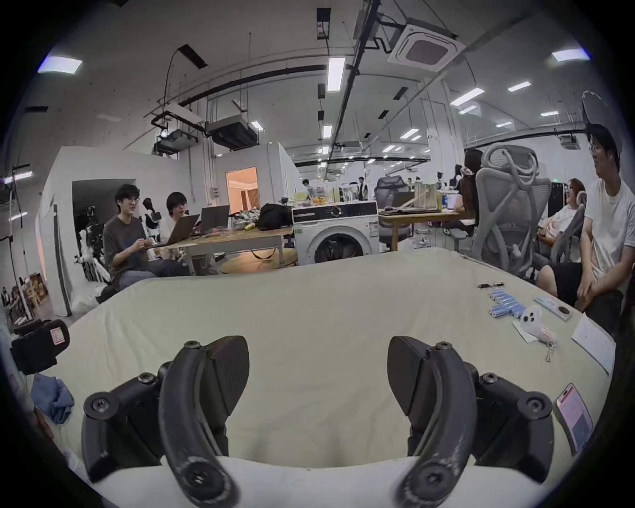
the point at <201, 263> observed depth: 1.4 m.
the point at <201, 263> ↔ the point at <192, 261> distance: 0.1 m.
relative depth the point at <188, 240> wrt the point at <271, 334>: 0.7 m.
depth reading for the point at <245, 141>: 4.9 m.
the point at <192, 261> observed depth: 1.3 m.
distance camera to the point at <443, 110>: 4.1 m.
